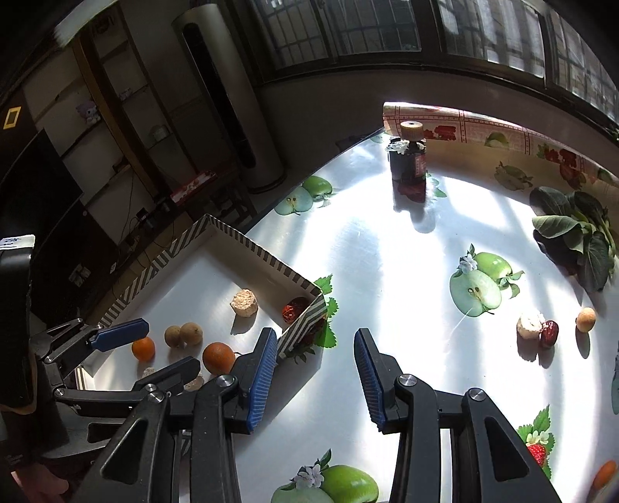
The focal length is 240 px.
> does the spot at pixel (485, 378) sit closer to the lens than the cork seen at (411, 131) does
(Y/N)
Y
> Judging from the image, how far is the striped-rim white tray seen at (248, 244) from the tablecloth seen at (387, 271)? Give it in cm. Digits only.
15.8
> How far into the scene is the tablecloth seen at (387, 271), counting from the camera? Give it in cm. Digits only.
24.2
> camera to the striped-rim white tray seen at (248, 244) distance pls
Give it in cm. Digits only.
26.7
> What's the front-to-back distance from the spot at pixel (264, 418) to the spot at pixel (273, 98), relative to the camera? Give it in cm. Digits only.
124.1
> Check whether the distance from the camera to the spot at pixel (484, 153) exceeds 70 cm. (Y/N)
N
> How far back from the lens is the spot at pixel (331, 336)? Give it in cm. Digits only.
21.6
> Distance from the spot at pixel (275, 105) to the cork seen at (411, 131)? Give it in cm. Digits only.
168.7
